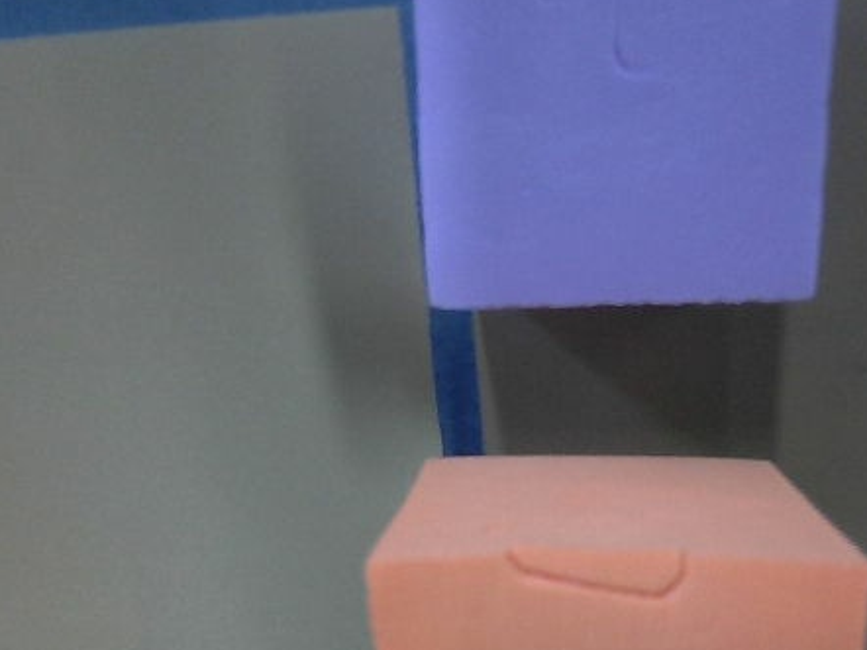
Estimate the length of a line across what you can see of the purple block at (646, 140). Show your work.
Real span ≈ 5.4 cm
Endpoints: (420, 140), (824, 140)
Span in pixels = 824 − 420 = 404 px
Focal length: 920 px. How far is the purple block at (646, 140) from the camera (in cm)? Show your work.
Distance from the camera = focal length × real span / span in pixels = 920 × 5.4 / 404 = 12.3 cm
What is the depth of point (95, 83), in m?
0.189
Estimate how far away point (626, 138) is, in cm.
12.3
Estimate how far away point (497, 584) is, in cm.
11.2
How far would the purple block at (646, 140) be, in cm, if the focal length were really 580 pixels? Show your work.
Distance from the camera = focal length × real span / span in pixels = 580 × 5.4 / 404 = 7.8 cm
